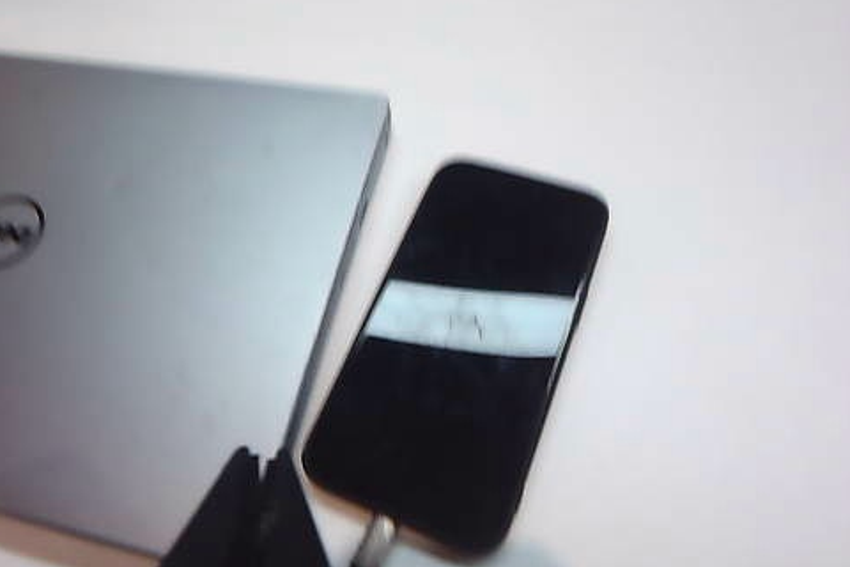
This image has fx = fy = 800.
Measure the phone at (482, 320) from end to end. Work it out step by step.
Actual span ≈ 15.7 cm
Opposite edges: (393, 518), (545, 182)
Apparent span = √((545 - 393)² + (518 - 182)²) = 369 px
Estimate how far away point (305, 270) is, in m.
0.342
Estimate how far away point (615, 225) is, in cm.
35.7
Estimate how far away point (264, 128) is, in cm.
39.6
